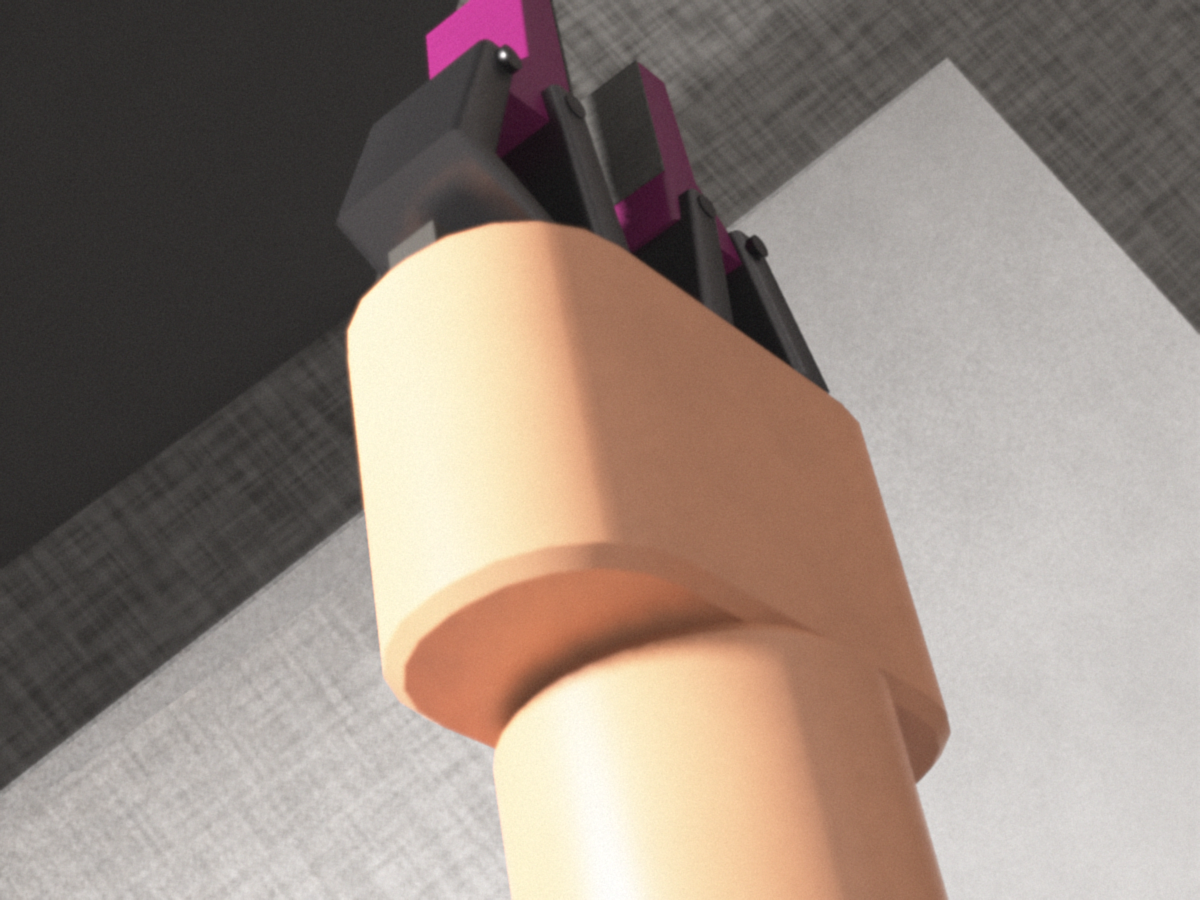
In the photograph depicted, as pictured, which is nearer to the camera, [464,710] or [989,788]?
[464,710]

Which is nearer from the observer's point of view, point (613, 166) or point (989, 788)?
point (613, 166)

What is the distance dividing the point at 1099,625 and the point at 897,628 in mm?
439

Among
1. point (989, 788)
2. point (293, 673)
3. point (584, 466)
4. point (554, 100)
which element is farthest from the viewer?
point (989, 788)

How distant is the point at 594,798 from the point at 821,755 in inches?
1.10

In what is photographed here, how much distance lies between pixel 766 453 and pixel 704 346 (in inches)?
0.69

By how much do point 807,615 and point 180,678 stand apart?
1.312 ft

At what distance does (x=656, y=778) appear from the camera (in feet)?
0.79

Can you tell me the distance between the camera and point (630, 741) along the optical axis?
246 millimetres

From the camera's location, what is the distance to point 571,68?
1553mm

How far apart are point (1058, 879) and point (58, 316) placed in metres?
0.59

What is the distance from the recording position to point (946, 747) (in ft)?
2.23

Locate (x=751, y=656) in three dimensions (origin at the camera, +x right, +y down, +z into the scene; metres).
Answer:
(0.019, 0.026, 0.251)

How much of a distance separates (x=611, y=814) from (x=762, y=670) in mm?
26

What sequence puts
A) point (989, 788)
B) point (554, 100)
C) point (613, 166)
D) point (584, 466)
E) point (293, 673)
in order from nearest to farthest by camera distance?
point (584, 466)
point (554, 100)
point (613, 166)
point (293, 673)
point (989, 788)

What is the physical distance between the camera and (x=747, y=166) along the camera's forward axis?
5.118 ft

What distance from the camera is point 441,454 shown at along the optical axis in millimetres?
255

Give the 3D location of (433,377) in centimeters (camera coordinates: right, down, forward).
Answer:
(-2.2, -0.9, 26.3)

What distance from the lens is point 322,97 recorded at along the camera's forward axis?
1038 millimetres

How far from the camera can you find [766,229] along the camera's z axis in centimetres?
72.6

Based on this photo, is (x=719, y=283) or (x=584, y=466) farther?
(x=719, y=283)

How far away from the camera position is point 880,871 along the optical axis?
23.8 cm

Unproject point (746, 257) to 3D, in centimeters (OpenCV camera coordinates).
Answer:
(2.5, -3.3, 34.9)
